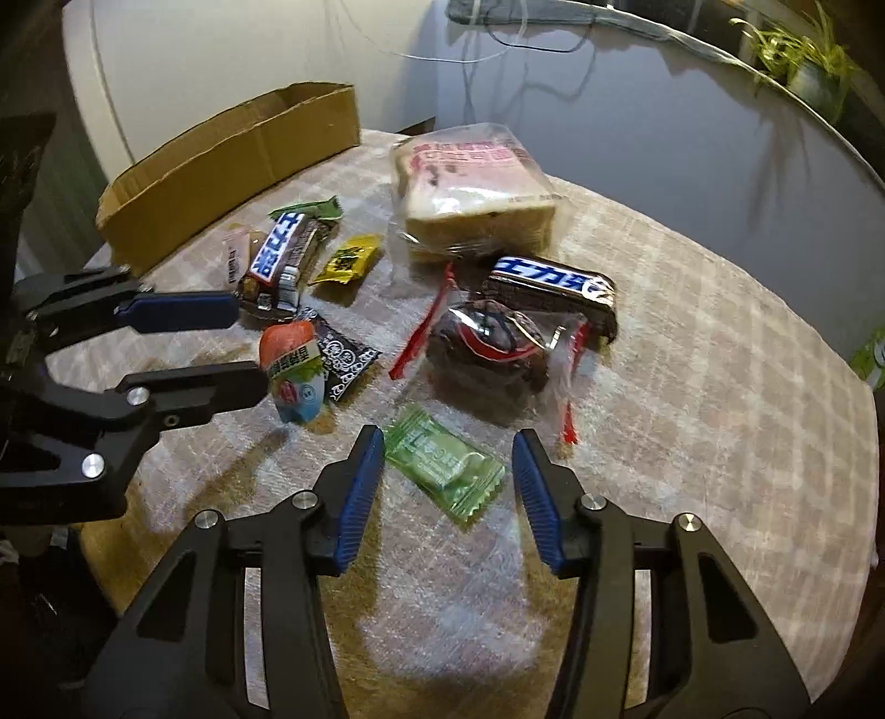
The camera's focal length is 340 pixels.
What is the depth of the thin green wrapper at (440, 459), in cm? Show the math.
True span ~ 2.4 cm
Edge pixels: (419, 487), (459, 437)
Span in the image = sqrt((459 - 419)**2 + (487 - 437)**2) = 64 px
Distance from the camera = focal length * true span / span in the image = 340 * 2.4 / 64 = 12.8 cm
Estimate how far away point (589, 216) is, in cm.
21.3
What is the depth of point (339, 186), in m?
0.24
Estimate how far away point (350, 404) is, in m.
0.14
